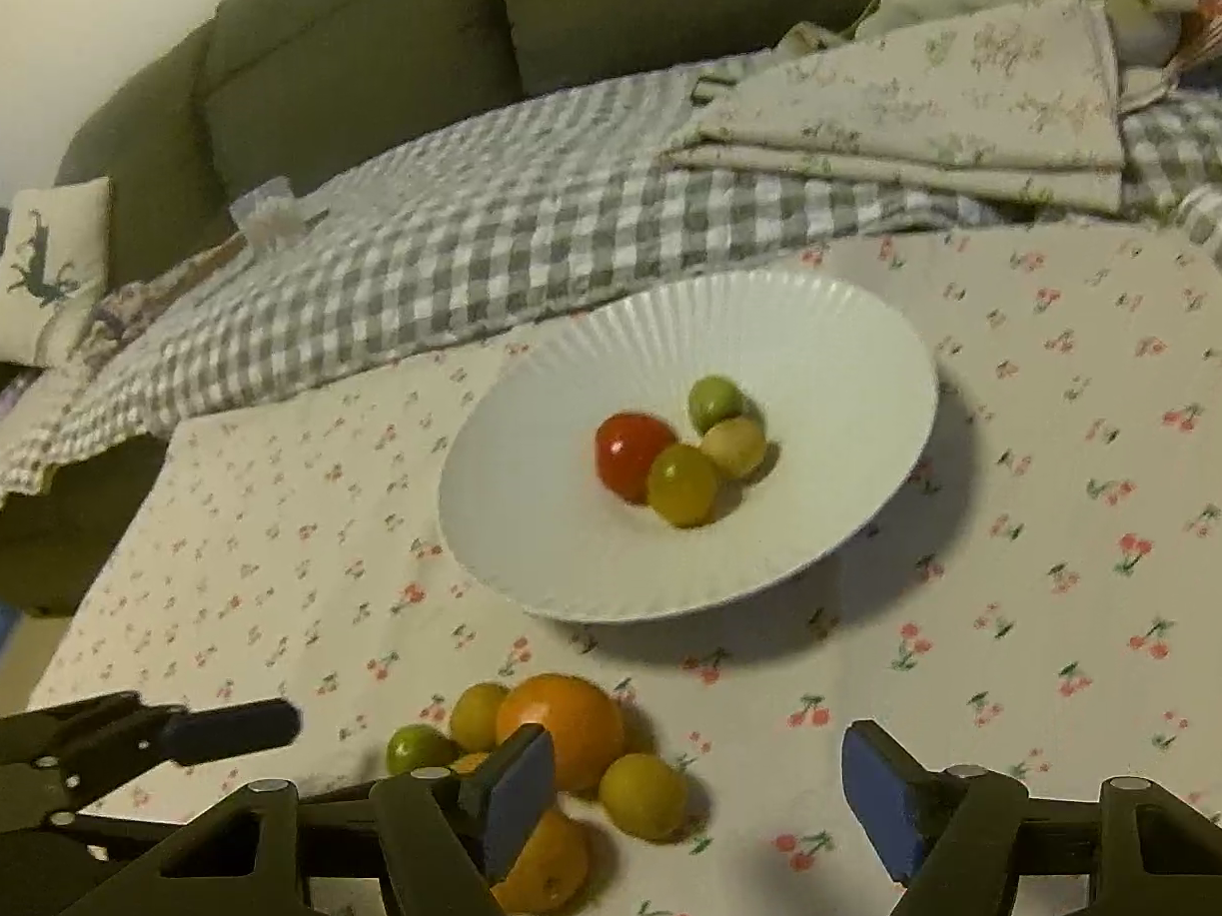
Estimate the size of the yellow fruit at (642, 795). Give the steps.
Actual size ≈ 2.8 cm
Opposite edges: (607, 770), (683, 824)
Size in pixels = √((683 - 607)² + (824 - 770)²) = 93 px
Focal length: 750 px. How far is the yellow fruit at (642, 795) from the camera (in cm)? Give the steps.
Depth = focal length · actual size / size in pixels = 750 · 2.8 / 93 = 22.6 cm
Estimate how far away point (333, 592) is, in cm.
35.5
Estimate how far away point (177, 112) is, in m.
0.889
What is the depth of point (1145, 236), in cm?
31.9
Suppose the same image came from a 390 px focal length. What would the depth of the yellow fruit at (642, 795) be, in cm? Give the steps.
Depth = focal length · actual size / size in pixels = 390 · 2.8 / 93 = 11.7 cm
